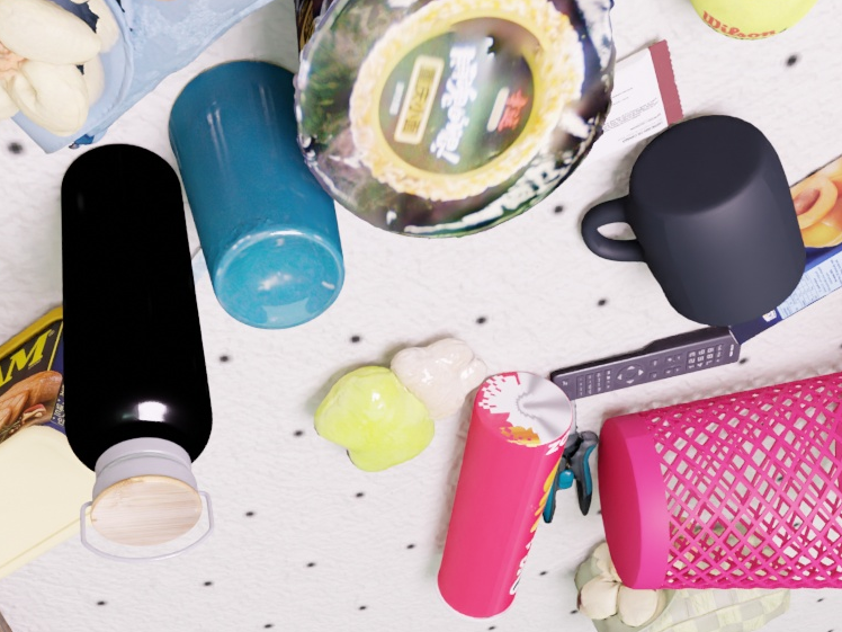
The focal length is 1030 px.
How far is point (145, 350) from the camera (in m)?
0.433
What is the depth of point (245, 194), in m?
0.449
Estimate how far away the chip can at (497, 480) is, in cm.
77.3
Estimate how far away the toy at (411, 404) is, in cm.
68.0
